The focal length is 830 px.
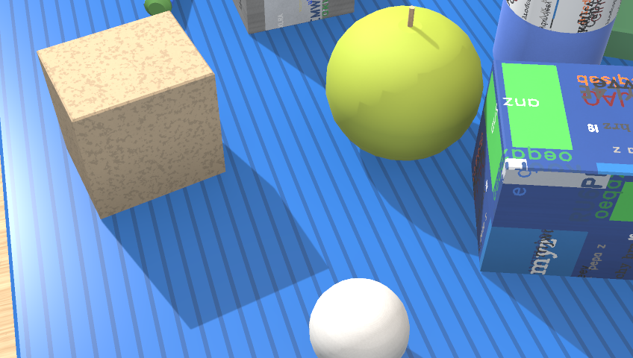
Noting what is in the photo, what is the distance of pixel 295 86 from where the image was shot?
17.94 inches

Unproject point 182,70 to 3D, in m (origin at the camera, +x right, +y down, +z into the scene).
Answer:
(-0.059, -0.048, 0.365)

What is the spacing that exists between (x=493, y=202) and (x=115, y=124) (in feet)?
0.538

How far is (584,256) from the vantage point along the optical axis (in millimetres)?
358

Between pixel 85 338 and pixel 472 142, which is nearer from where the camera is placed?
pixel 85 338

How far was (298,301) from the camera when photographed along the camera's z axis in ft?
1.184

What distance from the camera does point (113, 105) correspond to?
1.147 ft

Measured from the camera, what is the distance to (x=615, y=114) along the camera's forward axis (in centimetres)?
34.2

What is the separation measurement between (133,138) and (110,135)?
12 millimetres

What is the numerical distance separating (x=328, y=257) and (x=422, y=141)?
69 mm

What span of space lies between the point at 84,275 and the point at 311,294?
0.102 m

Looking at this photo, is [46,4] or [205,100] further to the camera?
[46,4]

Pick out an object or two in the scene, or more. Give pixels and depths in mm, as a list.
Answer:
- ball (359, 321): 310 mm
- box (136, 111): 357 mm

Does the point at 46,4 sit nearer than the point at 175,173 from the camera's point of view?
No

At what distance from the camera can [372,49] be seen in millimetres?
375

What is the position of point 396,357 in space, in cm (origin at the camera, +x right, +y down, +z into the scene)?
(3.1, 6.9, 31.8)

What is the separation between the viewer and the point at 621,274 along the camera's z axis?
366 millimetres

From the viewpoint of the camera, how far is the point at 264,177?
0.410 metres
